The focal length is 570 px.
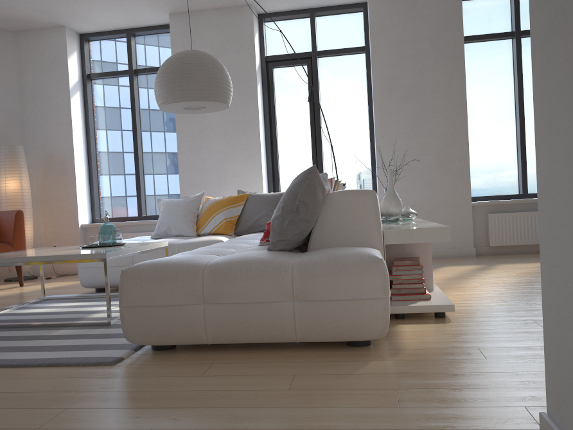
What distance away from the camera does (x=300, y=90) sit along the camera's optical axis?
6.97 meters

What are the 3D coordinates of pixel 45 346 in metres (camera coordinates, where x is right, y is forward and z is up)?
(-1.23, 2.89, -0.67)

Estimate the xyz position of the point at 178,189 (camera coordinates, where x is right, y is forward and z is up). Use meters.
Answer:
(-1.36, 7.19, 0.32)

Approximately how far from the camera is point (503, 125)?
21.9 ft

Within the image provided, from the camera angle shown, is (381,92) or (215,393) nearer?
(215,393)

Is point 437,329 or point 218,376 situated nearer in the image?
point 218,376

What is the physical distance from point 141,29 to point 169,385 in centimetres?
592

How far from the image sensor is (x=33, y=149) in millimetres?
6949

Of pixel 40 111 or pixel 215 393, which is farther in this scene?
pixel 40 111

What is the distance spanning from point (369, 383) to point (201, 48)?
5410mm

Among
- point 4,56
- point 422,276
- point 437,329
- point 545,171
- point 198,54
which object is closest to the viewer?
point 545,171

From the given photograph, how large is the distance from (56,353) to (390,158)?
451 cm

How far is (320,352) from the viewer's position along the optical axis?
2.52 meters

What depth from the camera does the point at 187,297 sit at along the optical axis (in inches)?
102

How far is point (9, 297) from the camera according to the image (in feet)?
16.5

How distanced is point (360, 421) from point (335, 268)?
894mm

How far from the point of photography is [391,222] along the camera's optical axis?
4.19m

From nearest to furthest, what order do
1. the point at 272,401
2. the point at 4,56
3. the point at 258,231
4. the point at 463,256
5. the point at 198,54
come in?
the point at 272,401 < the point at 198,54 < the point at 258,231 < the point at 463,256 < the point at 4,56

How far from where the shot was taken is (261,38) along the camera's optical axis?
6.90m

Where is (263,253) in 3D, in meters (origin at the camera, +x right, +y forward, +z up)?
(-0.11, 2.72, -0.18)

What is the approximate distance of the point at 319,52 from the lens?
686 cm

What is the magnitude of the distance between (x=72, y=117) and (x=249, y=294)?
521cm

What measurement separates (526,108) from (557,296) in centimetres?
591
